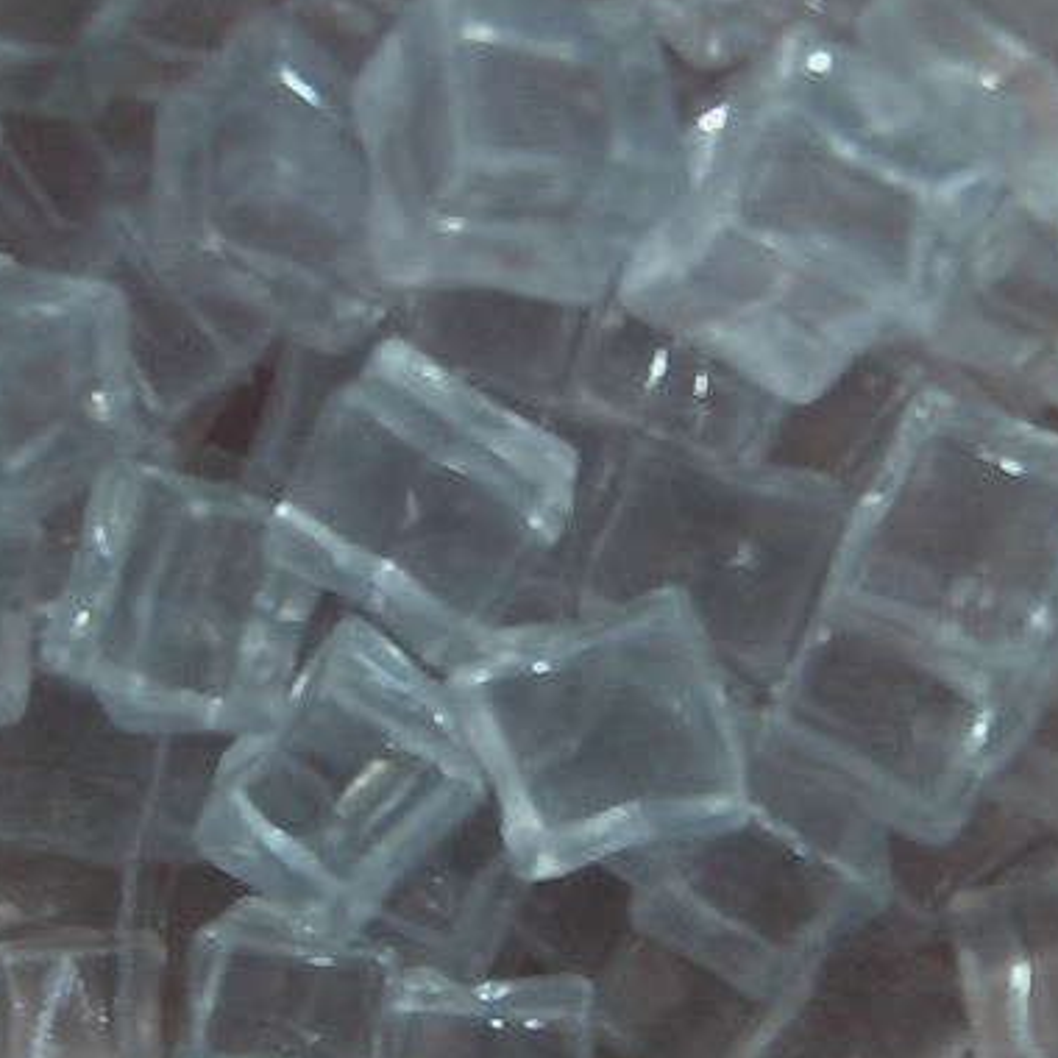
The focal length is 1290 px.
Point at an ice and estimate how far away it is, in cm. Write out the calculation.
Pixel: (599, 728)
Edge pixels: (484, 766), (728, 699)
Apparent size = √((728 − 484)² + (766 − 699)²) = 253 px
Real size ≈ 2.7 cm
Depth = focal length × real size / apparent size = 1290 × 2.7 / 253 = 13.8 cm
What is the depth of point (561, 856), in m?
0.141
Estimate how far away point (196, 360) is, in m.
0.142
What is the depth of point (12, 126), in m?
0.138
